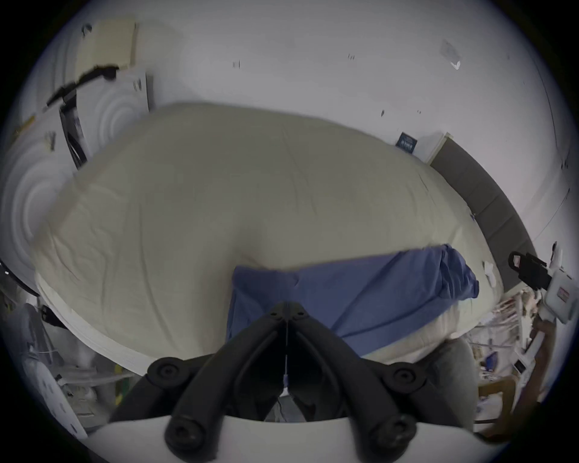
How far is the point at (x=178, y=269) located from the point at (x=278, y=150) (millimeters)? Roughly is fine. Format: JSON Answer: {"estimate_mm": 415}
How far is the point at (x=285, y=115) located from the point at (x=169, y=161) (millimeters)? Roughly is fine. Format: JSON Answer: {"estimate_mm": 641}
How far is the point at (x=226, y=241) located from the point at (x=432, y=245) (millimeters)? Roughly is fine. Format: JSON Answer: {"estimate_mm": 541}
Which object, the point at (x=393, y=335) or the point at (x=432, y=245), has more distance to the camera? Format: JSON Answer: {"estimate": "point at (x=432, y=245)"}
